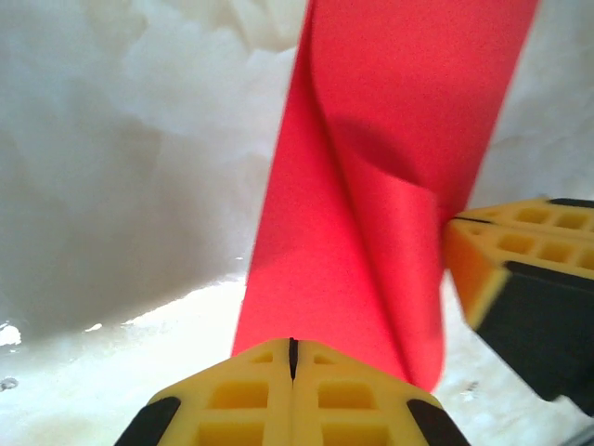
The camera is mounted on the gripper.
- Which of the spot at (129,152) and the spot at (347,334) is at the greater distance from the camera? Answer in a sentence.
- Looking at the spot at (129,152) and the spot at (347,334), the one further back is the spot at (347,334).
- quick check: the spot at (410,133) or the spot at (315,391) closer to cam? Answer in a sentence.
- Checking the spot at (410,133) against the spot at (315,391), the one with less depth is the spot at (315,391).
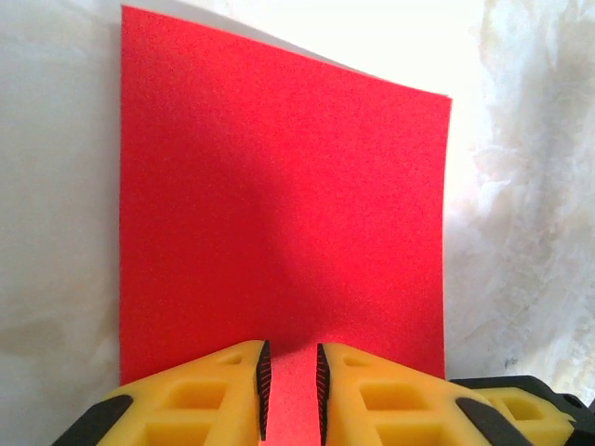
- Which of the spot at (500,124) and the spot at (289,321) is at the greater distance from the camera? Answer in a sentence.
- Looking at the spot at (500,124) and the spot at (289,321), the one further back is the spot at (500,124).
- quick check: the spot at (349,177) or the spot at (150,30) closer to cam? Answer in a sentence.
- Checking the spot at (349,177) against the spot at (150,30), the one with less depth is the spot at (150,30).
